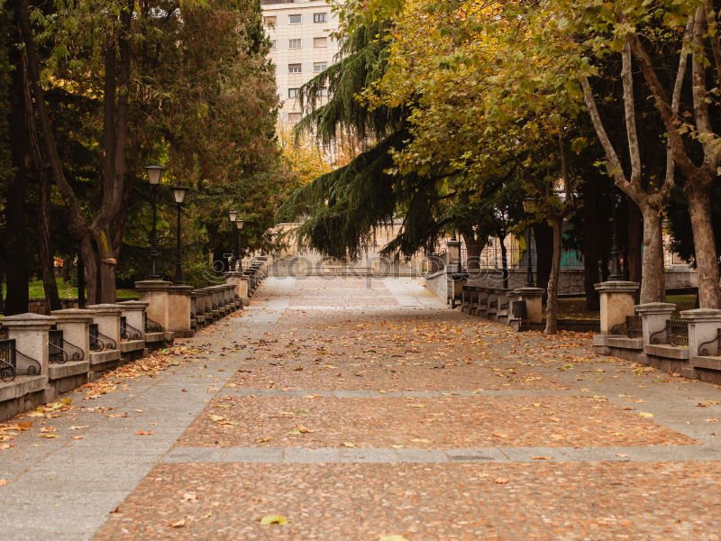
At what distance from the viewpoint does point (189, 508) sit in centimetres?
585

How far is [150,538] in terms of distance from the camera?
5216mm

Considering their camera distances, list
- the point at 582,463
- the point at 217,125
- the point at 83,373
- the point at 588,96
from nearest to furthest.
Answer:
the point at 582,463
the point at 83,373
the point at 588,96
the point at 217,125

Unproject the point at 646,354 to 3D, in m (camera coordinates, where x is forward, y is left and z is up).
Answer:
(14.65, -4.96, -1.46)

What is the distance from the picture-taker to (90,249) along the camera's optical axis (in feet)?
59.8

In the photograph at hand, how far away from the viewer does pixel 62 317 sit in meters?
12.0

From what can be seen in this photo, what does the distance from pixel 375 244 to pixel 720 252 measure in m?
11.1

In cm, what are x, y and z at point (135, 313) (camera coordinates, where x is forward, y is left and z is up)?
(1599, 427, -81)

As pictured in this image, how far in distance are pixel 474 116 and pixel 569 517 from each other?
577 inches

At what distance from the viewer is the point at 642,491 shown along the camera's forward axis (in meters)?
6.25

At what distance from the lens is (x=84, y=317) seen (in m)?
12.2

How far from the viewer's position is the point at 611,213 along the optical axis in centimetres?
2557

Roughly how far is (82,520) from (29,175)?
1707cm

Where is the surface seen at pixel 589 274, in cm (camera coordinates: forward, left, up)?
(2709, -736, -13)

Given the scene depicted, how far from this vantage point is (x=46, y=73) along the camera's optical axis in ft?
54.5

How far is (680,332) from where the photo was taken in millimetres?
14013

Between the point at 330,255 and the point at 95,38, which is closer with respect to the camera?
the point at 95,38

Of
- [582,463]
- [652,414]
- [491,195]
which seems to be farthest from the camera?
[491,195]

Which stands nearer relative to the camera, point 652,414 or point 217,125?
point 652,414

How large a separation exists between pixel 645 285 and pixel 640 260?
839 cm

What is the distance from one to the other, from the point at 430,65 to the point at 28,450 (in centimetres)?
1381

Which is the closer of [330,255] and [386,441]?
[386,441]

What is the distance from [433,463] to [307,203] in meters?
20.8
